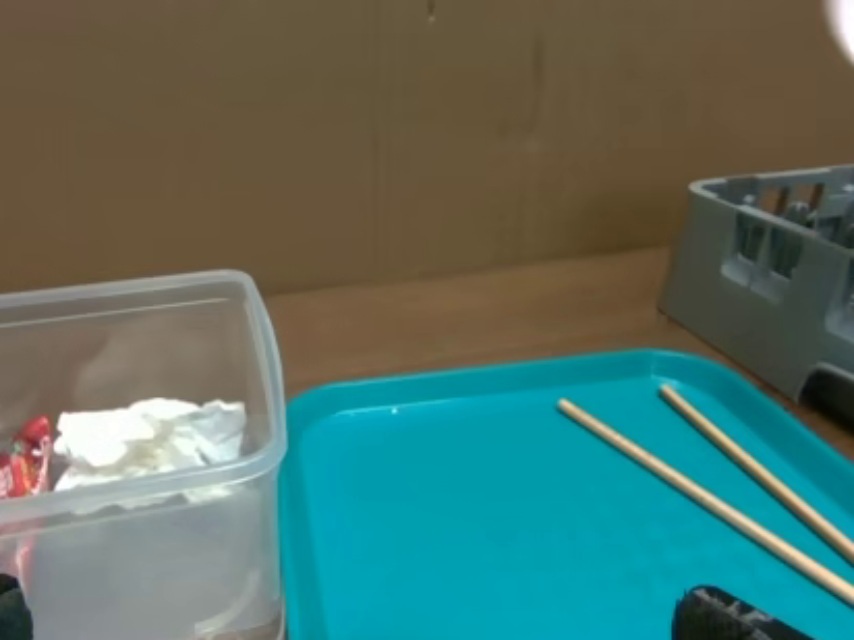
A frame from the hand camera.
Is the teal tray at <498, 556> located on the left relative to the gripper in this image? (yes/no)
No
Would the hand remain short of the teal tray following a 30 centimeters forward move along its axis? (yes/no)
No
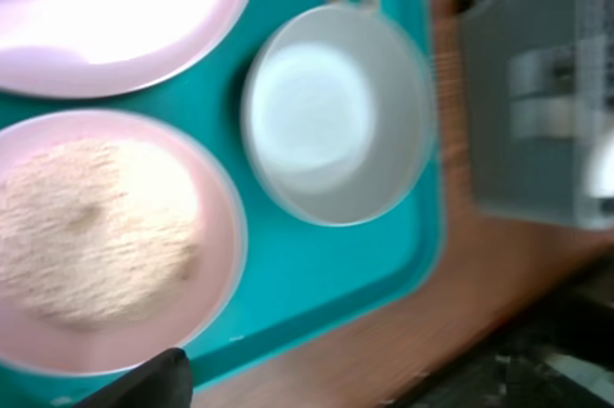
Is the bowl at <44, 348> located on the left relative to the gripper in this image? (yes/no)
Yes
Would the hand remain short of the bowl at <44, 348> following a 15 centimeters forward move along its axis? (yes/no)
No
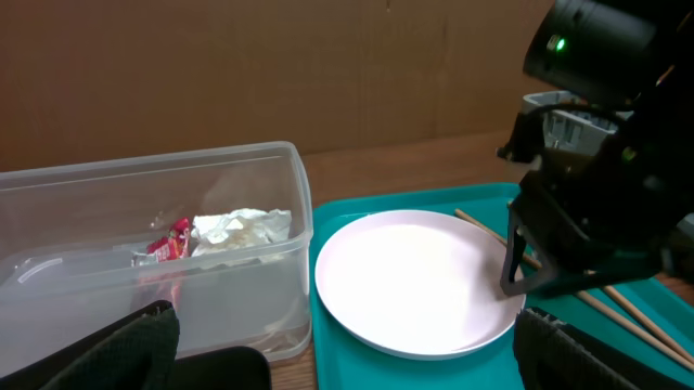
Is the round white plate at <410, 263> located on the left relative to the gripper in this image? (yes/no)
No
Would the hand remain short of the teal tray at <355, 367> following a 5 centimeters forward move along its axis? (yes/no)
Yes
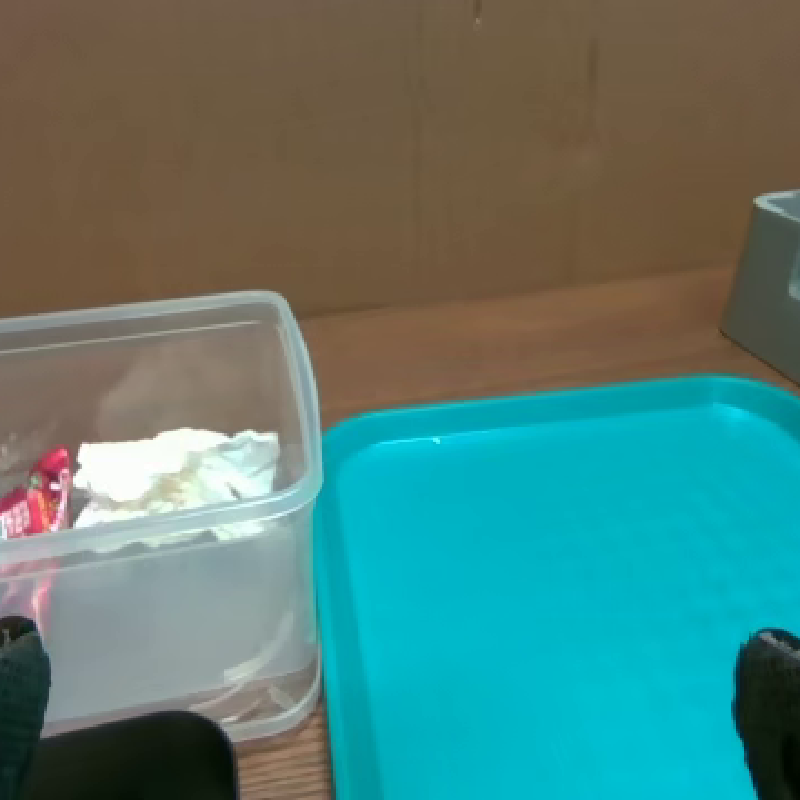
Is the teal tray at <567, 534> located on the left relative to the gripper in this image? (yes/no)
No
